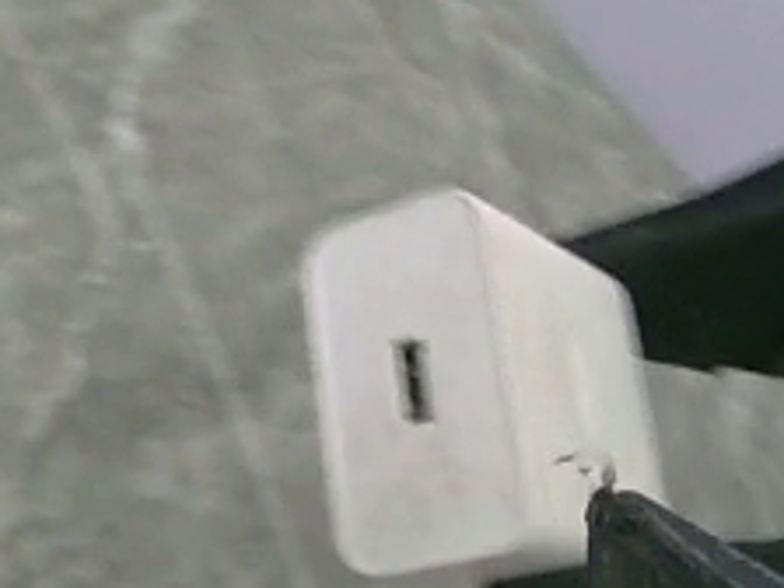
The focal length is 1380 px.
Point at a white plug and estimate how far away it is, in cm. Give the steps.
Location: (481, 383)
Edges: (451, 189), (506, 574)
Span in the image = √((506 − 451)² + (574 − 189)²) = 389 px
Real span ≈ 5.6 cm
Depth = focal length × real span ÷ span in the image = 1380 × 5.6 ÷ 389 = 19.9 cm
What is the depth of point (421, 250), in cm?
20.1
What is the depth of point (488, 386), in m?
0.191
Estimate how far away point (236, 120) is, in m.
0.575
